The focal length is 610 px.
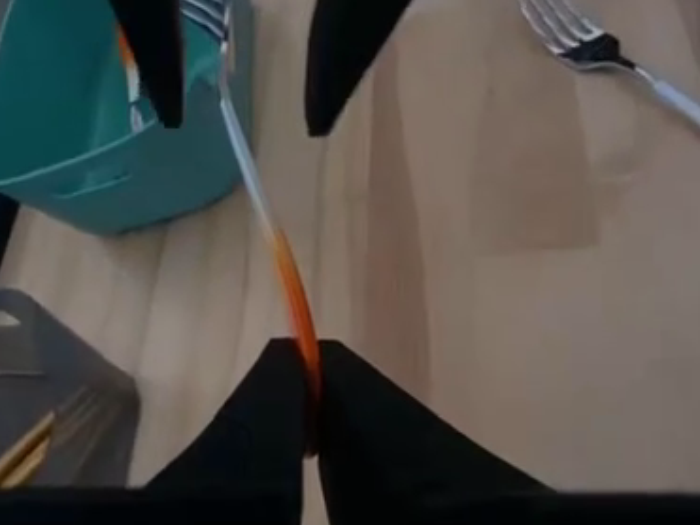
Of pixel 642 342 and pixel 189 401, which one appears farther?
pixel 189 401

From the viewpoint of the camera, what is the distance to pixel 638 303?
23.2 cm

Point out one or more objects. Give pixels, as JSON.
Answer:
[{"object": "orange-handled silver fork", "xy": [251, 184]}]

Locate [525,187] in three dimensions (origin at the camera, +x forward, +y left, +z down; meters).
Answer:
(0.267, -0.071, -0.031)

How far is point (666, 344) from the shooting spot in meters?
0.22

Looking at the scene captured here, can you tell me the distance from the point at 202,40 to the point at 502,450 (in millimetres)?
234

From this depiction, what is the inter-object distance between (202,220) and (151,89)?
22.1 cm

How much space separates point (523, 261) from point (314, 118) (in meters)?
0.16

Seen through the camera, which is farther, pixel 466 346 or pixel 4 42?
pixel 4 42

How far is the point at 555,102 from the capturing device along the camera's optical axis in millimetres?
280

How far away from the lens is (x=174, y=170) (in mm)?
286

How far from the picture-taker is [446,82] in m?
0.31

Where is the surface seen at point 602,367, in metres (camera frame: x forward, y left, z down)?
(0.226, -0.086, 0.036)

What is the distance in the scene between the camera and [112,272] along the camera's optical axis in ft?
1.07

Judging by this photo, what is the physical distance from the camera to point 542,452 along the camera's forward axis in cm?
21.9

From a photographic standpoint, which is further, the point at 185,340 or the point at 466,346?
the point at 185,340

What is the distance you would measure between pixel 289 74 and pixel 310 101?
0.816 feet

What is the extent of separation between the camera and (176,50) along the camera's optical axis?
0.326 feet
